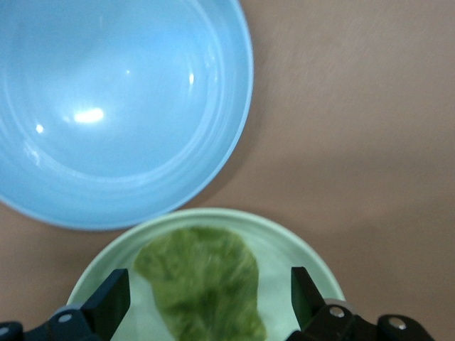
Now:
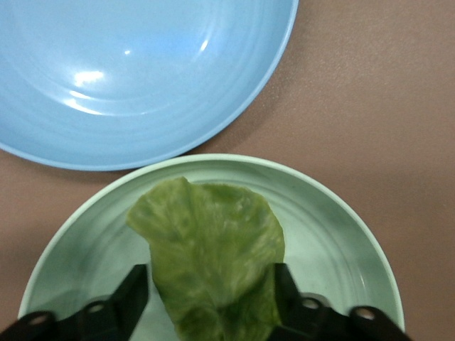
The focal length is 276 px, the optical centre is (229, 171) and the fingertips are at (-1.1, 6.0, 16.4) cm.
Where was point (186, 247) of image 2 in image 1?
[178, 283]
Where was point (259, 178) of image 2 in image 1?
[235, 222]
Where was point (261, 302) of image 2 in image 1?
[242, 316]
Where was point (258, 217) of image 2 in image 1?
[235, 252]
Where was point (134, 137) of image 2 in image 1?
[135, 196]
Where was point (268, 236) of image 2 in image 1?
[244, 266]
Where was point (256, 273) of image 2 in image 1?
[236, 294]
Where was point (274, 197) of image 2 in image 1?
[248, 233]
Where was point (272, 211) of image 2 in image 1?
[246, 245]
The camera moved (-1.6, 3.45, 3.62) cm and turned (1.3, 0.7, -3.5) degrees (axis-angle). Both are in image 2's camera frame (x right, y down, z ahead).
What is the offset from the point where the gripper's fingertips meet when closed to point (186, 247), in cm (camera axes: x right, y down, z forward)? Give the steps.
Same point in image 1: (178, 283)
Lens distortion: small
Corrected for the turn = (178, 283) rotated by (-1.3, -0.7, 3.5) degrees = (167, 287)
Shift in y = 287 - 247 = 40 px
Pixels from centre = 287 - 171 = 116 px
Depth = (focal length · move down - pixels from centre · move ahead) / shift = (276 · 3.45 - 116 · 3.62) / 40 = (952.2 - 419.92) / 40 = 532.28 / 40 = 13.3 cm
Right of the camera = (x - centre x) · depth / focal length = (186 - 229) · 13.3 / 276 = -2.1 cm
Down from the camera = (y - centre y) · depth / focal length = (247 - 171) · 13.3 / 276 = 3.7 cm
Offset = (right, down, depth) - fingertips = (-2.1, 3.7, 13.3) - (-1.1, 6.0, 16.4) = (-1.0, -2.3, -3.1) cm
If I closed now, would that point be between the fingertips? no
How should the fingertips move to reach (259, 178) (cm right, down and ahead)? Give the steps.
Same point in image 1: (235, 222)
Lens distortion: small
Corrected for the turn = (235, 222) rotated by (-1.3, -0.7, 3.5) degrees = (228, 229)
Shift in y = 229 - 178 = 51 px
Pixels from centre = 229 - 171 = 58 px
Depth = (focal length · move down - pixels from centre · move ahead) / shift = (276 · 3.45 - 58 · 3.62) / 51 = (952.2 - 209.96) / 51 = 742.24 / 51 = 14.6 cm
Right of the camera = (x - centre x) · depth / focal length = (259 - 229) · 14.6 / 276 = 1.6 cm
Down from the camera = (y - centre y) · depth / focal length = (178 - 171) · 14.6 / 276 = 0.4 cm
Offset = (right, down, depth) - fingertips = (1.6, 0.4, 14.6) - (-1.1, 6.0, 16.4) = (2.7, -5.6, -1.8) cm
If I closed now, would that point be between the fingertips? no
